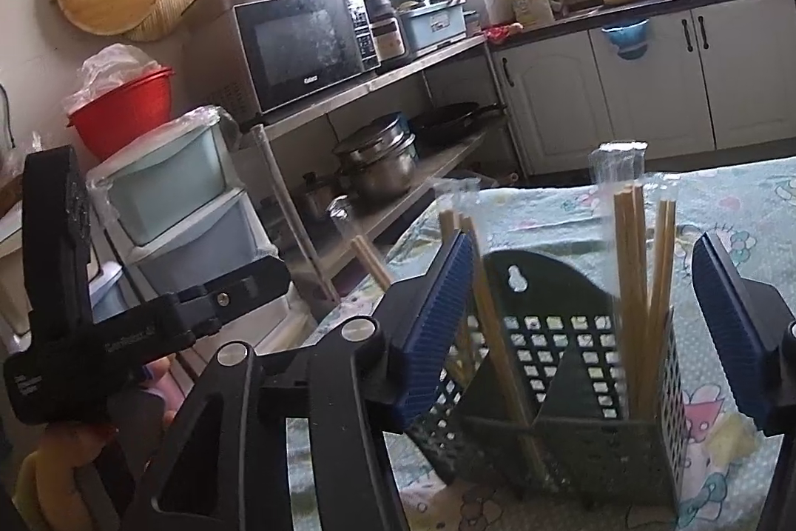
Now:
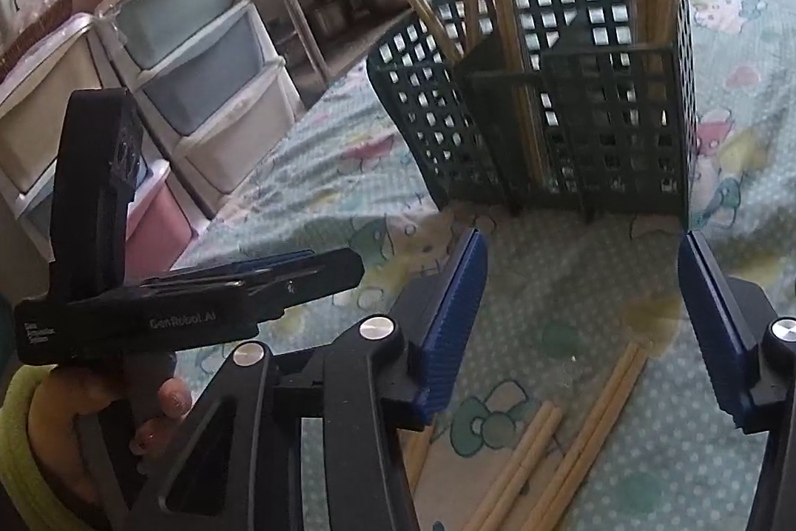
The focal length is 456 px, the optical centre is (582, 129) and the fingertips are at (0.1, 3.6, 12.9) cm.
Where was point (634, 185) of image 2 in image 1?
[627, 487]
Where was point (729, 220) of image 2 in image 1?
[715, 513]
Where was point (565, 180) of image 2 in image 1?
[564, 485]
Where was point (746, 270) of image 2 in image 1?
out of view
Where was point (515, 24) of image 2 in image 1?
[507, 356]
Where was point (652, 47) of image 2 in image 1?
[639, 422]
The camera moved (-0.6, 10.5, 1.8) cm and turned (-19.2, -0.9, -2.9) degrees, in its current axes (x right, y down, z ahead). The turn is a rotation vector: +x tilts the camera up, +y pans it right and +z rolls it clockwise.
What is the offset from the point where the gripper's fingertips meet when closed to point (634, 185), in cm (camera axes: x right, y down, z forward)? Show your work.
Match in image 1: (627, 487)
Lens distortion: too large to triangulate
Depth: about 24.4 cm
Right of the camera = (x - centre x) * depth / focal length = (634 - 582) * 24.4 / 456 = 2.8 cm
Down from the camera = (y - centre y) * depth / focal length = (185 - 129) * 24.4 / 456 = 3.0 cm
From the fingertips = (right, down, depth) - fingertips = (2.8, 3.0, 24.4) - (0.1, 3.6, 12.9) = (2.7, -0.6, 11.5) cm
Between the fingers? no
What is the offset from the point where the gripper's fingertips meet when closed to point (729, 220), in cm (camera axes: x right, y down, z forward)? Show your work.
Match in image 1: (715, 513)
Lens distortion: too large to triangulate
Depth: about 23.0 cm
Right of the camera: about 7.8 cm
Down from the camera: about 4.8 cm
From the fingertips = (right, down, depth) - fingertips = (7.8, 4.8, 23.0) - (0.1, 3.6, 12.9) = (7.7, 1.2, 10.1) cm
Between the fingers? no
